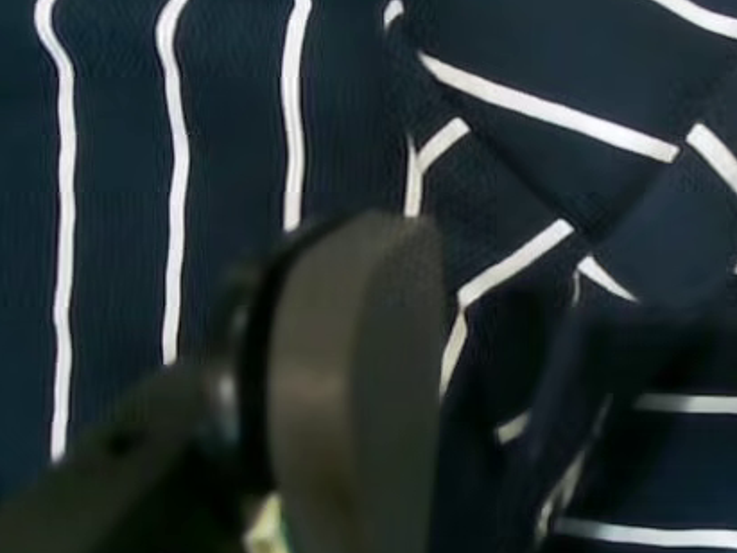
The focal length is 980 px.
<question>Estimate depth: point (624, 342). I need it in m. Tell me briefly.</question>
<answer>The distance between the lens and point (624, 342) is 0.167 meters.</answer>
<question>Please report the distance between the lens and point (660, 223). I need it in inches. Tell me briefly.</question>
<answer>Point (660, 223) lies at roughly 6.2 inches from the camera.</answer>
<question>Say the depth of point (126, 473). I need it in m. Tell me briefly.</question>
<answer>Relative to the camera, point (126, 473) sits at a depth of 0.084 meters.</answer>
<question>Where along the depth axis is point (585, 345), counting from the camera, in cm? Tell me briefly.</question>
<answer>Point (585, 345) lies at roughly 16.6 centimeters from the camera.</answer>
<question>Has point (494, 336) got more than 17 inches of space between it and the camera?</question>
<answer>No.</answer>
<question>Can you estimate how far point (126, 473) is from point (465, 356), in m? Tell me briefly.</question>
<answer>The Euclidean distance from point (465, 356) to point (126, 473) measures 0.120 meters.</answer>
